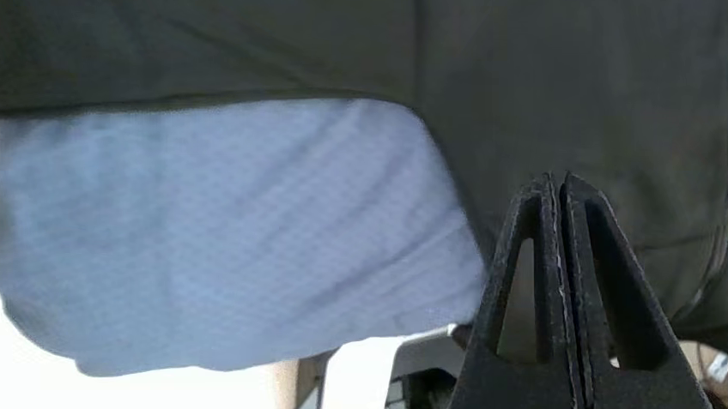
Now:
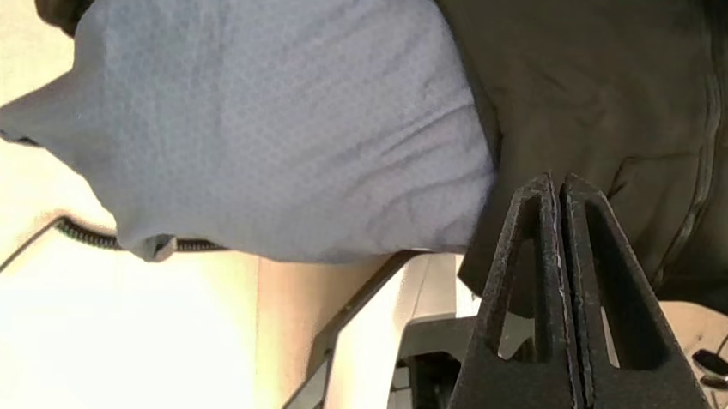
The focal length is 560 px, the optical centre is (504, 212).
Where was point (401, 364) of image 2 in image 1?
[395, 380]
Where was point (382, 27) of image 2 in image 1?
[355, 158]
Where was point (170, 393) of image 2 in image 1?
[159, 405]
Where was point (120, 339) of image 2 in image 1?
hidden
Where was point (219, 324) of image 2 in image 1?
hidden
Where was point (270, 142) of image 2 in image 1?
[234, 300]
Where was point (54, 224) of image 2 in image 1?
hidden
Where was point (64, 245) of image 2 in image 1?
hidden
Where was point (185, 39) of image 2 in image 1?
[113, 204]
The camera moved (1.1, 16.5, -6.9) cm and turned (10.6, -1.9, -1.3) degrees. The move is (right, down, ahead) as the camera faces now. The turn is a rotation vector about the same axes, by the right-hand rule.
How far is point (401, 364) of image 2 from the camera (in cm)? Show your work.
Same point in image 1: (395, 380)
Lens distortion: small
Without the rotation = (395, 380) rotated by (-10.6, 1.9, 1.3) degrees = (401, 497)
Shift in y = 497 − 364 = 133 px
Pixels from centre = 497 − 212 = 285 px
Depth = (focal length × move down − pixels from centre × move ahead) ÷ shift = (560 × 16.5 − 285 × (-6.9)) ÷ 133 = (9240 − (-1966.5)) ÷ 133 = 11206.5 ÷ 133 = 84.3 cm
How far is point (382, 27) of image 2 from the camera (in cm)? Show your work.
Same point in image 1: (355, 158)
Lens distortion: small
Without the rotation = (355, 158) rotated by (-10.6, 1.9, 1.3) degrees = (375, 259)
Shift in y = 259 − 27 = 232 px
Pixels from centre = 259 − 212 = 47 px
Depth = (focal length × move down − pixels from centre × move ahead) ÷ shift = (560 × 16.5 − 47 × (-6.9)) ÷ 232 = (9240 − (-324.3)) ÷ 232 = 9564.3 ÷ 232 = 41.2 cm
